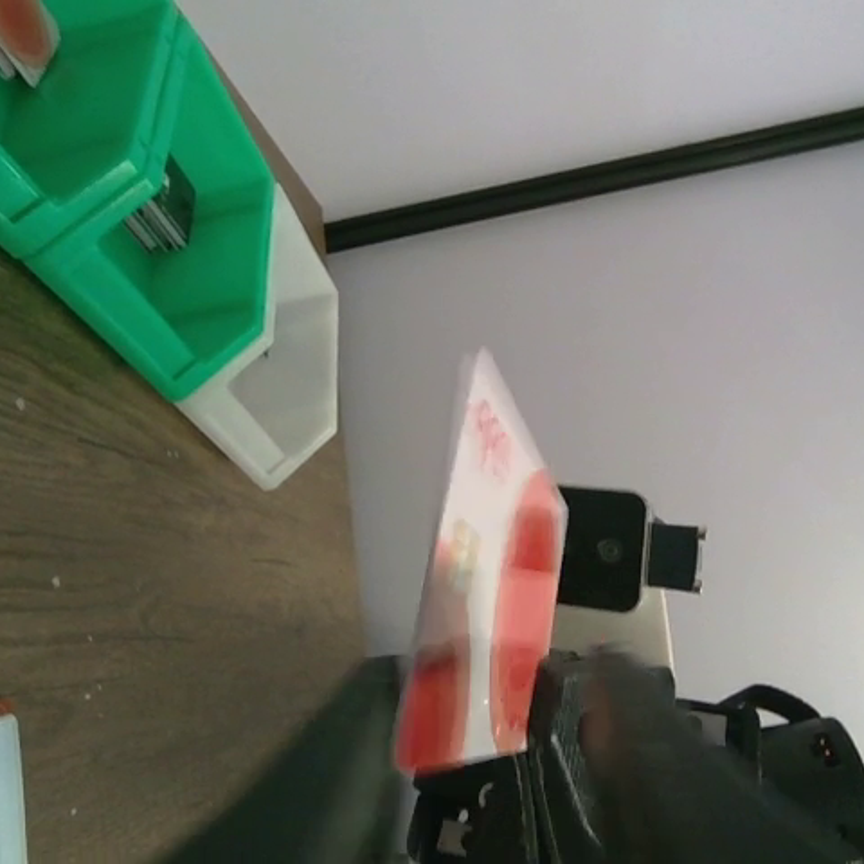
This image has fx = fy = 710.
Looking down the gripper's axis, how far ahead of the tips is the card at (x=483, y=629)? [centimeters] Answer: Something like 1.8cm.
